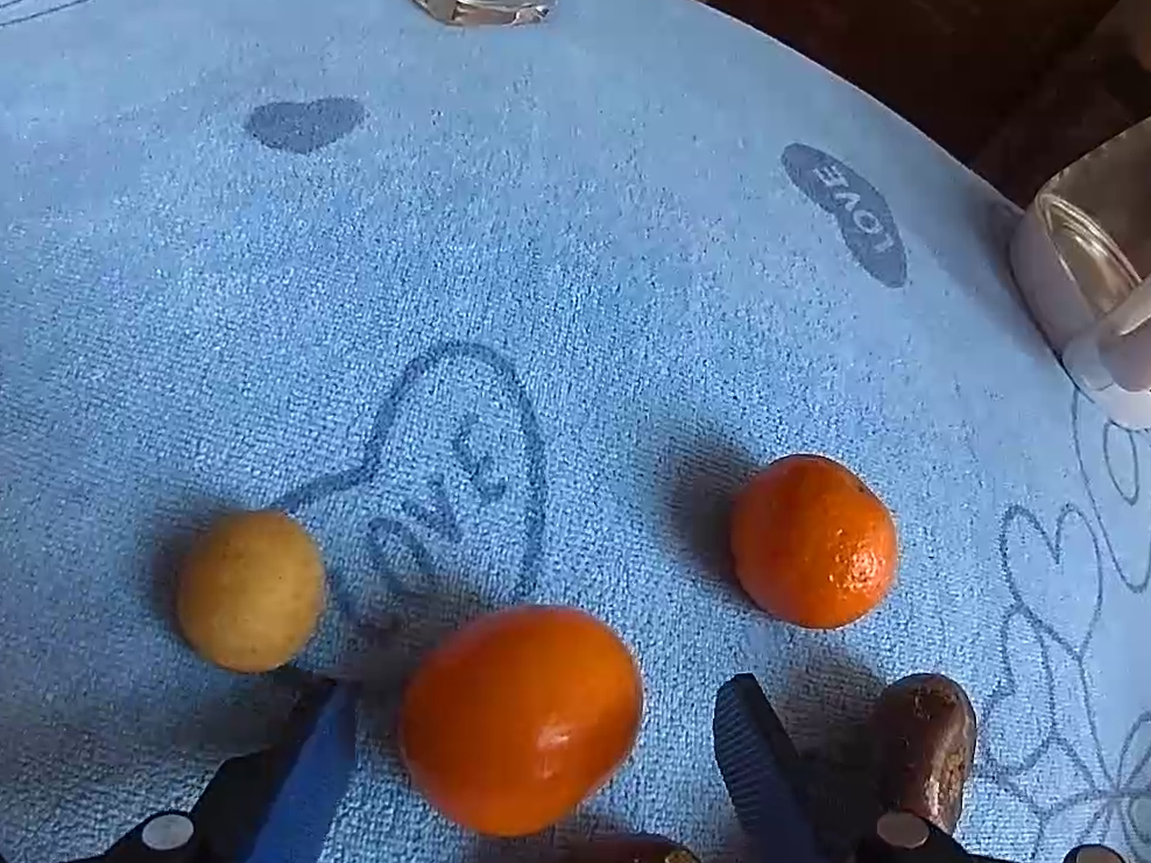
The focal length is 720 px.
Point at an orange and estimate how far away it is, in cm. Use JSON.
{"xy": [518, 715], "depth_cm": 10.0}
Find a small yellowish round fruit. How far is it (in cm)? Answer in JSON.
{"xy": [253, 584], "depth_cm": 10.4}
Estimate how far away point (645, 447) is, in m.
0.166
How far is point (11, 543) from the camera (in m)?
0.108
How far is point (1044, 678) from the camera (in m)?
0.182
